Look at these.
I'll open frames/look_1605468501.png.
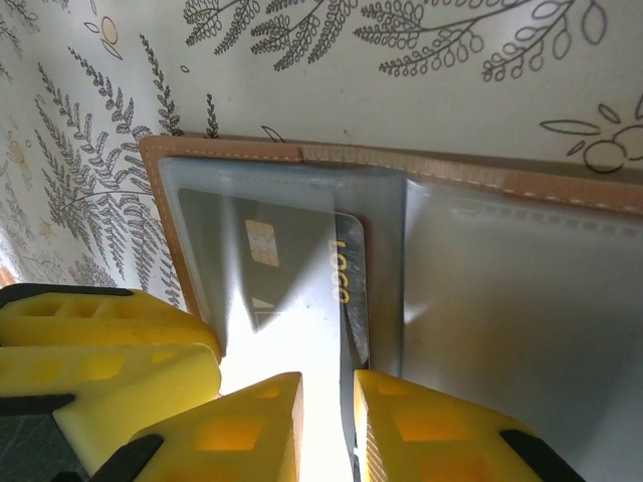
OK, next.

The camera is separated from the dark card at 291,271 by 9.2 centimeters.
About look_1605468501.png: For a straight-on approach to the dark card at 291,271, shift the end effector 0.9 centimeters to the left and 2.6 centimeters up.
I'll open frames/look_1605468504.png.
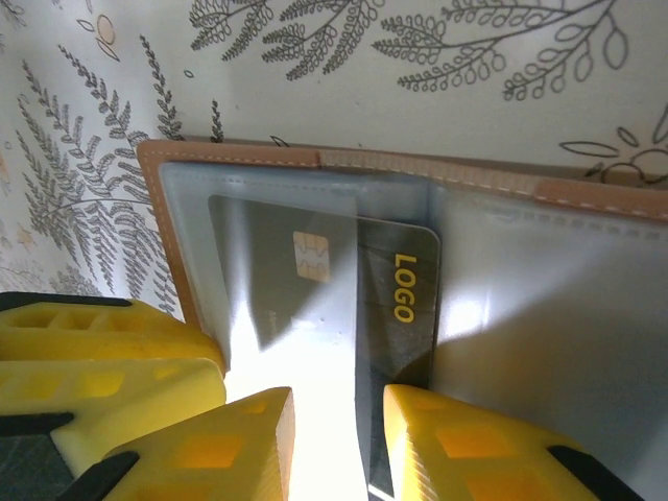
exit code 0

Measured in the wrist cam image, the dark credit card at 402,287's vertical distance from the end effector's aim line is 3.0 centimeters up.
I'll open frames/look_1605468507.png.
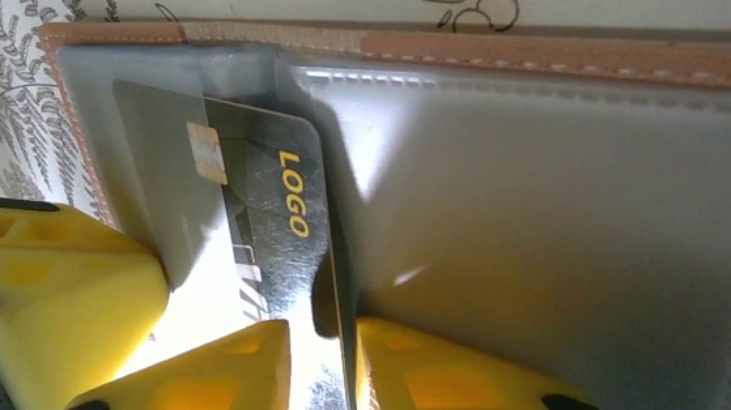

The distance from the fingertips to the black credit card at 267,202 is 2.8 centimeters.
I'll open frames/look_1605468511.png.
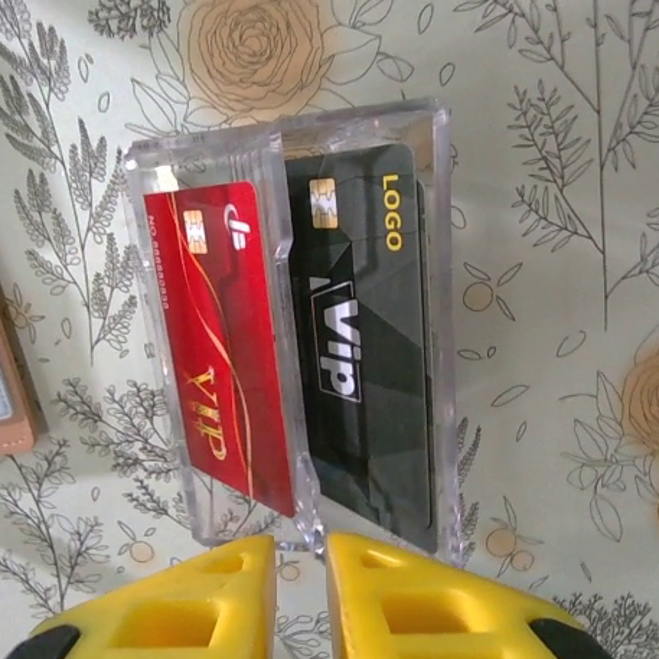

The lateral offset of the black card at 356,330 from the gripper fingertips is 1.3 centimeters to the right.
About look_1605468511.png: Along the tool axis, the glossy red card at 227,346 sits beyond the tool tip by 6.4 centimeters.
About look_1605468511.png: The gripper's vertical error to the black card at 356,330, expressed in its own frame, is 2.0 centimeters up.
